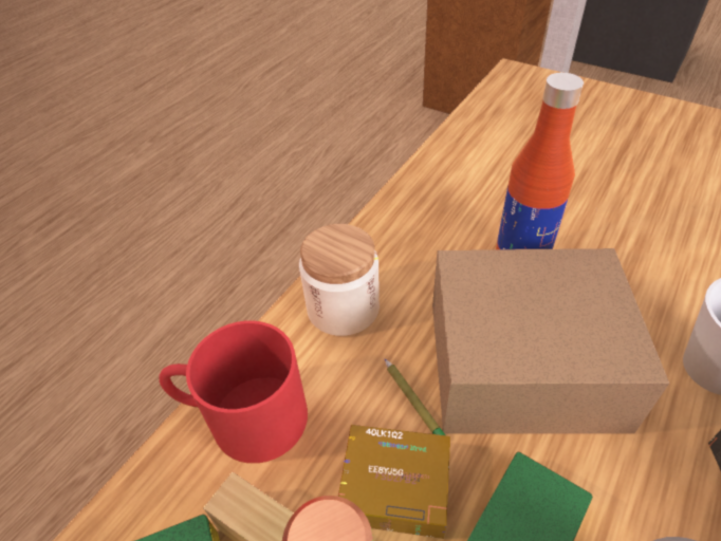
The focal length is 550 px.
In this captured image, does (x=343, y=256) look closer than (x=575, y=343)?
No

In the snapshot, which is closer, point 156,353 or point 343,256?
point 343,256

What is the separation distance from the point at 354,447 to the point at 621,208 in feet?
1.54

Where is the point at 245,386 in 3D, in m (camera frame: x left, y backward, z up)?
(0.112, -0.540, -0.113)

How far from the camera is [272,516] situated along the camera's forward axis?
0.41 meters

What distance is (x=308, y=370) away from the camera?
554 mm

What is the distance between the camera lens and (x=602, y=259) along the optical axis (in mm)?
523

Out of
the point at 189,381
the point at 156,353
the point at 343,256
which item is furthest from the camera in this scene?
the point at 156,353

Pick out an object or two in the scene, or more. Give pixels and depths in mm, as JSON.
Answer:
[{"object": "mug", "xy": [244, 380], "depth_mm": 542}, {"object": "jar", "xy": [339, 279], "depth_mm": 516}, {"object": "box", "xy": [541, 343], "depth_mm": 460}]

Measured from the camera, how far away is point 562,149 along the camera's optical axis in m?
0.50

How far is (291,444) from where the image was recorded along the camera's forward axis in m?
0.49

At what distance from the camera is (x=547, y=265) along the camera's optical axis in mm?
521

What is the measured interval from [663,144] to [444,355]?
0.54m

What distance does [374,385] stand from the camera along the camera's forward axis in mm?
539

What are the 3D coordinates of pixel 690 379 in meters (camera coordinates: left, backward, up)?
(-0.318, -0.529, -0.105)

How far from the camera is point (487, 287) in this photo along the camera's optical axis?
0.51m

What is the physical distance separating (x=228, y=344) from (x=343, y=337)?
13.0 centimetres

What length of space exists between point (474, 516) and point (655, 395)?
0.581 feet
